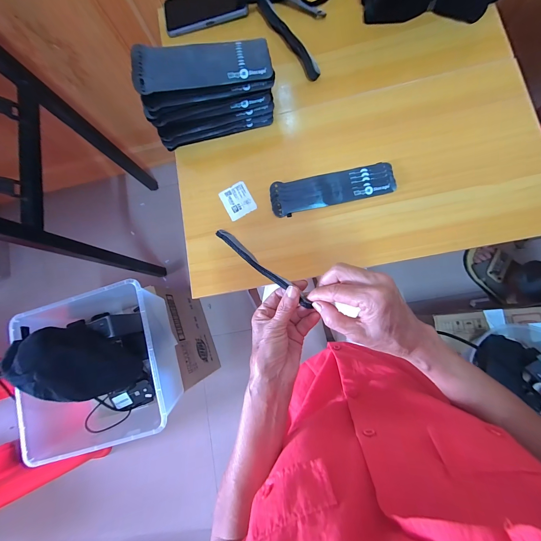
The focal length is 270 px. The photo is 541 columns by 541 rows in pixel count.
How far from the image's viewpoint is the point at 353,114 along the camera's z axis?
454 mm

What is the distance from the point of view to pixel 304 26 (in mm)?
490

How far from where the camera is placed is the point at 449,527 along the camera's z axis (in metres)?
0.15

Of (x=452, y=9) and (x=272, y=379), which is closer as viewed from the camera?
(x=272, y=379)

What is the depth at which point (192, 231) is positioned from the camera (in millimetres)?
459

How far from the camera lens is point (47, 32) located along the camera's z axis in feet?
1.85

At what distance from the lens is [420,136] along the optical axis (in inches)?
16.71

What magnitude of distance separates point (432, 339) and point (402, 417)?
8.9 centimetres

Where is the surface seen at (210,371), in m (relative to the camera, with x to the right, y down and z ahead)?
(-0.191, 0.323, 0.847)

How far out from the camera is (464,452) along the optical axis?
213mm

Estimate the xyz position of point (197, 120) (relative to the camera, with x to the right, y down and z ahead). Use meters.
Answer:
(-0.123, -0.253, 0.446)

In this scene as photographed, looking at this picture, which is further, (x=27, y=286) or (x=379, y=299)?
(x=27, y=286)

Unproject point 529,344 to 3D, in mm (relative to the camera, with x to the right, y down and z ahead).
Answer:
(639, 184, 655)

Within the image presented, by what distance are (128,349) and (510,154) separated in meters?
0.80

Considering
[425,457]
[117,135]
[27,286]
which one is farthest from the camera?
[27,286]

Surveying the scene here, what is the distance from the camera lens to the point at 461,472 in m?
0.20

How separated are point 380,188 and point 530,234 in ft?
0.77

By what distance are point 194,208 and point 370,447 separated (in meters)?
0.42

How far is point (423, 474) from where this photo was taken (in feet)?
0.69

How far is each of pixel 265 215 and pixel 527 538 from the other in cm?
41.2

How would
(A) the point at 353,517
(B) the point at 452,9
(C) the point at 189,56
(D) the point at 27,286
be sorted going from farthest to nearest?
(D) the point at 27,286 → (B) the point at 452,9 → (C) the point at 189,56 → (A) the point at 353,517

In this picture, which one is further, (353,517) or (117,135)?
(117,135)

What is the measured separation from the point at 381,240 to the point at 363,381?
0.705ft
